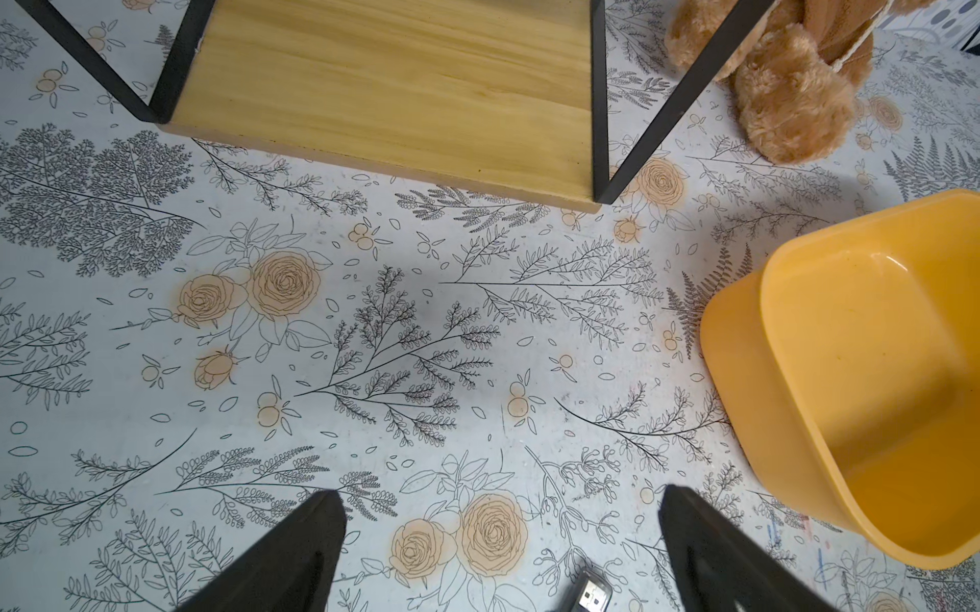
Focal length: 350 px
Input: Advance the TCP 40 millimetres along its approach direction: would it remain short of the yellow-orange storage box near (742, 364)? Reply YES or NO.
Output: YES
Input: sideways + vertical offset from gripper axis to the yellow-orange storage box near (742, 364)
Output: 145 millimetres right; 31 millimetres down
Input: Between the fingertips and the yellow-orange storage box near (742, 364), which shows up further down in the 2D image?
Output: the fingertips
